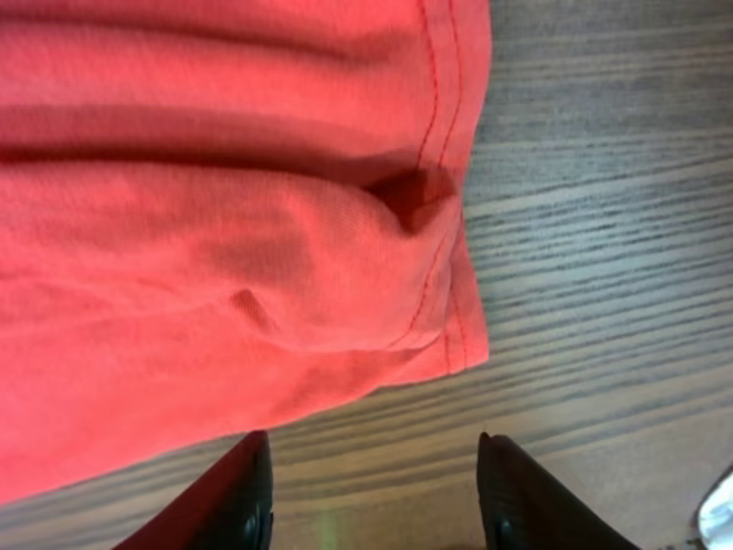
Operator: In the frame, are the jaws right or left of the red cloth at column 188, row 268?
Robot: right
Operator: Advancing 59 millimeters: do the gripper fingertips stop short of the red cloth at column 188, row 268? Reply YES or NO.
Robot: NO
